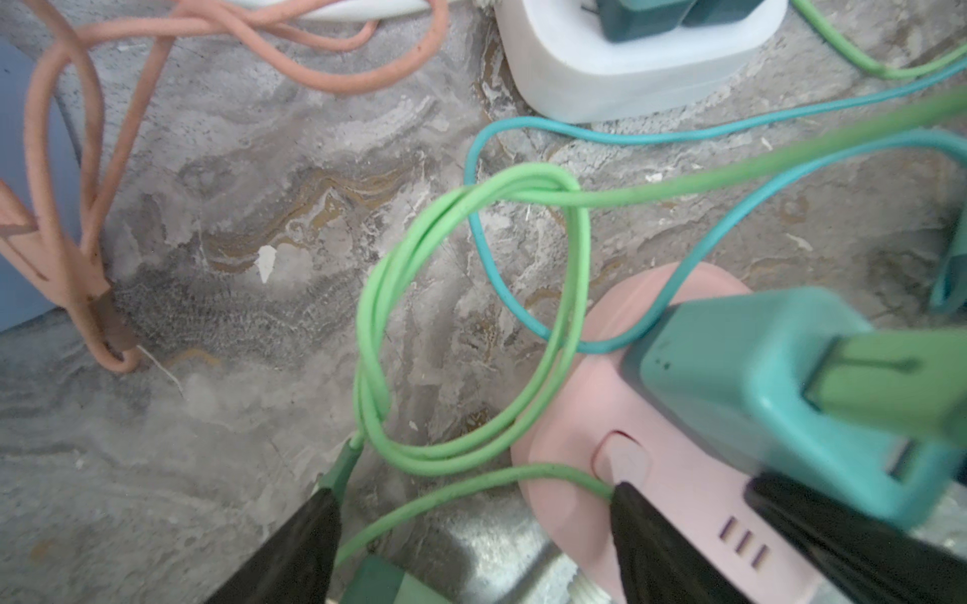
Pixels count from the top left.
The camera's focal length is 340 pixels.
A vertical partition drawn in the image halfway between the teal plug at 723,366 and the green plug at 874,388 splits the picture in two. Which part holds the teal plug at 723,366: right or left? left
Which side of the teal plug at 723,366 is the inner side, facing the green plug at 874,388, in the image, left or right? right
